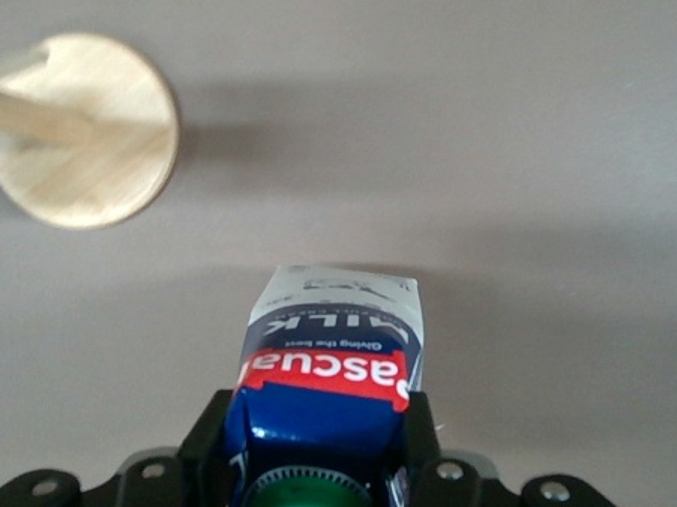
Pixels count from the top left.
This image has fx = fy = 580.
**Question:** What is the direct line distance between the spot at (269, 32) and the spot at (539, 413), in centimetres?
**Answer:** 31.0

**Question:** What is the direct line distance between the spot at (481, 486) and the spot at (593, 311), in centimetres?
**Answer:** 30.3

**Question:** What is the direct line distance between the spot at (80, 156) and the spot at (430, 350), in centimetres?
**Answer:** 26.1

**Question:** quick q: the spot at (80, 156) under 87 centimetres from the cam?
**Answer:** Yes

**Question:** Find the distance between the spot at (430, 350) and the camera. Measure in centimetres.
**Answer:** 38.9

